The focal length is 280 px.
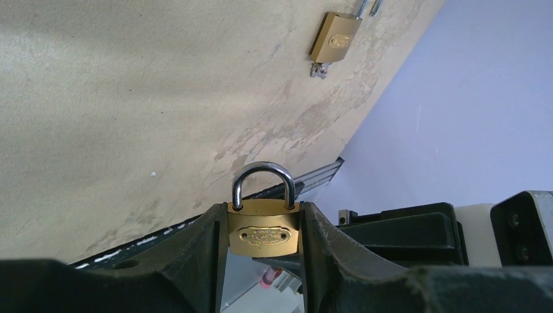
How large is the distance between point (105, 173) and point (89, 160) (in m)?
0.02

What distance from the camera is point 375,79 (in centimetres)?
53.6

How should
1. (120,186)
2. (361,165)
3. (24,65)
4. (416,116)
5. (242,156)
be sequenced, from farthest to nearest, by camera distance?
(361,165) → (416,116) → (242,156) → (120,186) → (24,65)

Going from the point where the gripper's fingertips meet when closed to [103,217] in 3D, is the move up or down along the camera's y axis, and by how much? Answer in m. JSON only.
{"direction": "down", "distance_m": 0.027}

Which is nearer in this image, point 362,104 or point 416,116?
point 362,104

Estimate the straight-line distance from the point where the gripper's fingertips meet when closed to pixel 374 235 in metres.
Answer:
0.09

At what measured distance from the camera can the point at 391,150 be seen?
676 mm

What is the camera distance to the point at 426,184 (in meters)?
0.64

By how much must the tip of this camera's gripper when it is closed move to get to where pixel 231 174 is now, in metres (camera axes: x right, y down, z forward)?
(-0.057, -0.005, 0.219)

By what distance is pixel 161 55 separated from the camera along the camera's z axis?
185mm

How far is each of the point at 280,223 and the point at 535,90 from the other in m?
0.63

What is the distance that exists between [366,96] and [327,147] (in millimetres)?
130

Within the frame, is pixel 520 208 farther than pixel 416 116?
No

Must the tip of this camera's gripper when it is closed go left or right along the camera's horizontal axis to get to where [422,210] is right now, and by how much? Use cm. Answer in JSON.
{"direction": "right", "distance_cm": 10.6}

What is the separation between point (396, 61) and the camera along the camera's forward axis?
0.56m

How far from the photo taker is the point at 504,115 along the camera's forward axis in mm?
542

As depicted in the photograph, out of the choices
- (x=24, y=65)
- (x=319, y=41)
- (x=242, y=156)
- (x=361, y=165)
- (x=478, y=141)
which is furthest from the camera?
(x=361, y=165)

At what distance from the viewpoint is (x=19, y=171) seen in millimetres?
168

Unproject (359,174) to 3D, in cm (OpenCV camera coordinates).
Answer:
(20.6, 4.0, 73.1)

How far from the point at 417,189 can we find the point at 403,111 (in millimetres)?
186

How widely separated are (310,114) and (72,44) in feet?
1.03

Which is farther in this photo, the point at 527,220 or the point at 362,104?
the point at 362,104

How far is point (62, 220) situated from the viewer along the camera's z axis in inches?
8.48

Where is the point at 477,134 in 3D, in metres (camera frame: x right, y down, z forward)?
(0.406, -0.052, 0.571)

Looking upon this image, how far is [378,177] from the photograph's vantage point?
0.70 m

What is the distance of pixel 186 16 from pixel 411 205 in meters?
0.65

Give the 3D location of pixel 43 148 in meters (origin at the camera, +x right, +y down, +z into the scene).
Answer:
(-0.145, -0.007, 0.169)
